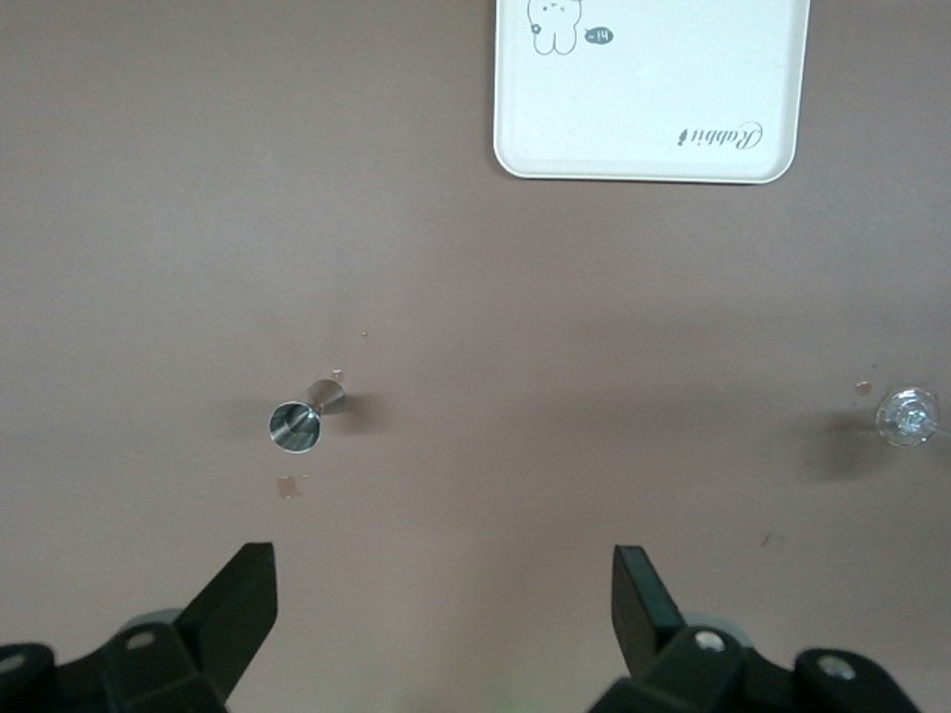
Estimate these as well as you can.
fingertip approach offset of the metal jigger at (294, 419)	0.365 m
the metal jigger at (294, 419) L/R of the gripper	left
